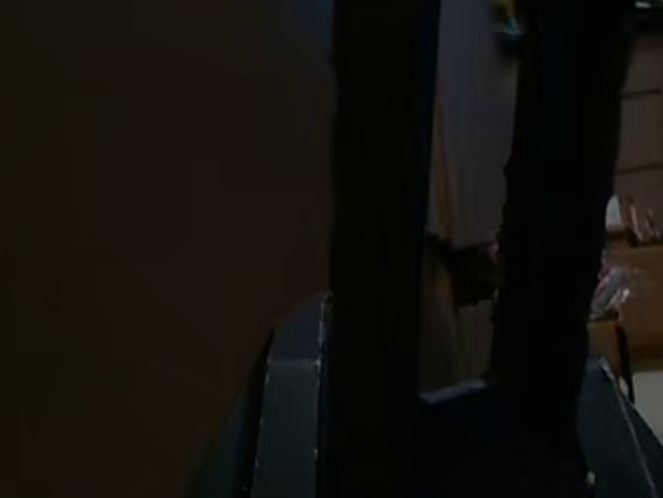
Pixel <416, 107> appears at a camera distance of 63mm.
The camera is separated from pixel <545, 462> by 74mm.
The z-distance from the camera to pixel <493, 480> is 73mm.
Looking through the camera, pixel <268, 496> is about 73mm away.
Relative to the camera, pixel <573, 430> sits at a depth of 75mm.
Pixel <416, 107> and pixel <573, 430> sit about 33mm from each other.
Along the camera's viewing axis, pixel <553, 464> is 73mm out.
The distance between the camera and pixel <404, 338> comes out to 66mm.
